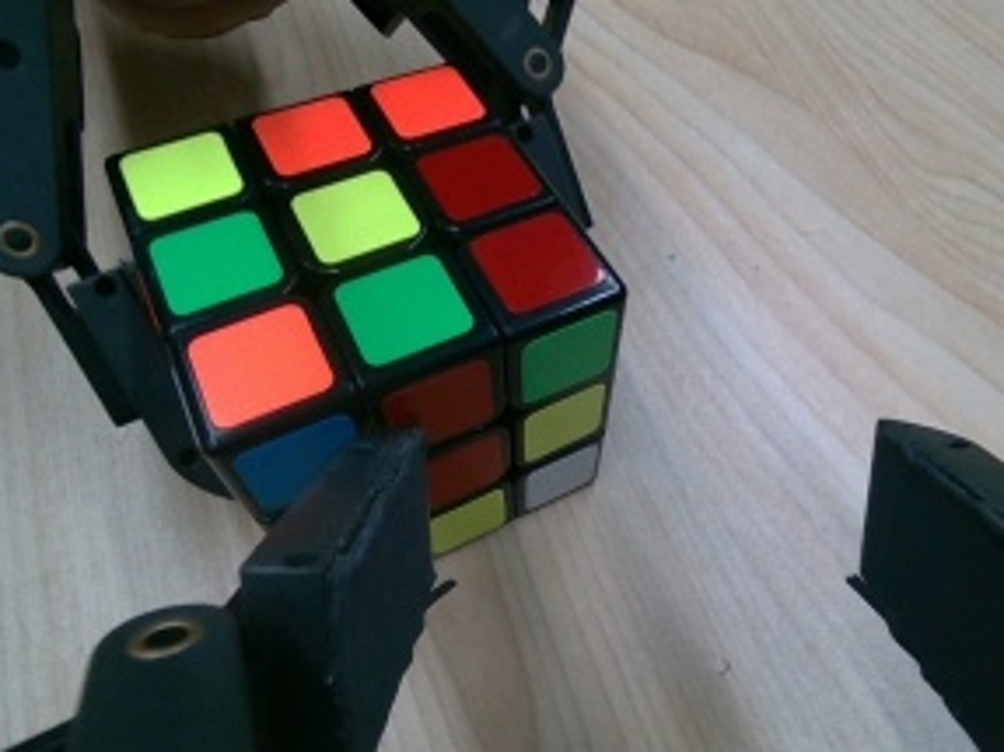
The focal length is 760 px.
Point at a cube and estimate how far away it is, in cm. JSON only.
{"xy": [369, 299], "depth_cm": 8.4}
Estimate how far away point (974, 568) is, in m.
0.076
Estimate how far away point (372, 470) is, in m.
0.077
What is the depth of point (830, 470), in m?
0.153
